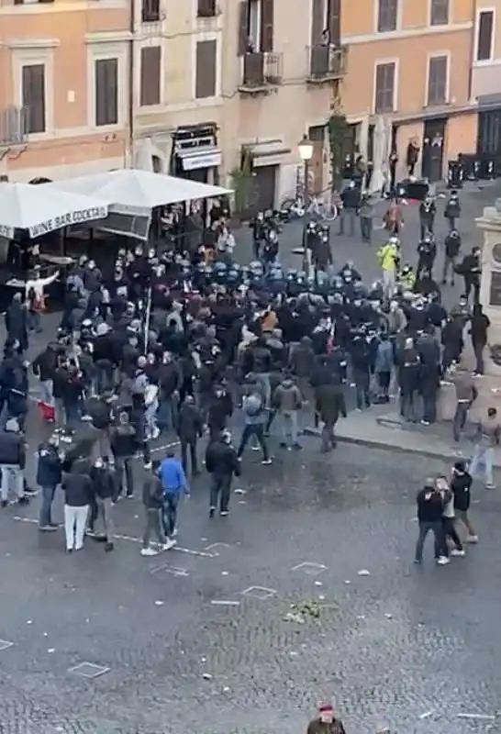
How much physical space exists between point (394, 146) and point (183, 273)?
65.4 feet

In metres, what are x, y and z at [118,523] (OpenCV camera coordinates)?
(-1.72, 2.05, 27.12)

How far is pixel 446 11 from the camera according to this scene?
60.5m

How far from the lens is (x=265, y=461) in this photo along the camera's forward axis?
3064 centimetres

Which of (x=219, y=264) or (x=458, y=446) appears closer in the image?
(x=458, y=446)

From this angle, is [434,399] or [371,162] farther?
[371,162]

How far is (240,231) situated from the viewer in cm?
5153

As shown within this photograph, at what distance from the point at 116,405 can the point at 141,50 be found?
19977mm

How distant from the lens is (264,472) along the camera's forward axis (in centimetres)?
3014

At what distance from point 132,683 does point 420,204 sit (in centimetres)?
3251

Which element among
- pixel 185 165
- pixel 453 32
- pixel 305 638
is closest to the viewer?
pixel 305 638

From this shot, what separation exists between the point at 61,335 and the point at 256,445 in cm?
501

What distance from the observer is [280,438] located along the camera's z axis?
105 feet

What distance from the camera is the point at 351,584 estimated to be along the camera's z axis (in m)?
24.9

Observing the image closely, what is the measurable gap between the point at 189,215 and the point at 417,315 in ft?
47.1

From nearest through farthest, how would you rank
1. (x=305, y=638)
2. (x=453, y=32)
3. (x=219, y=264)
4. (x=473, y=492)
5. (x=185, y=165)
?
1. (x=305, y=638)
2. (x=473, y=492)
3. (x=219, y=264)
4. (x=185, y=165)
5. (x=453, y=32)

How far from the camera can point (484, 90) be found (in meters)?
62.9

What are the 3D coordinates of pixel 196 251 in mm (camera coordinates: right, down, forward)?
(-1170, -2510, 45188)

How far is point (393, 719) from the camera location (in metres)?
20.6

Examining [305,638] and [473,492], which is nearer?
[305,638]

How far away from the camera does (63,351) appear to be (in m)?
32.5

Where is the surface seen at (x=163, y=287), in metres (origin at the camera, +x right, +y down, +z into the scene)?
(-1.63, -1.49, 38.88)

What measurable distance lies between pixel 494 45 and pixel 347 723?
45.0m
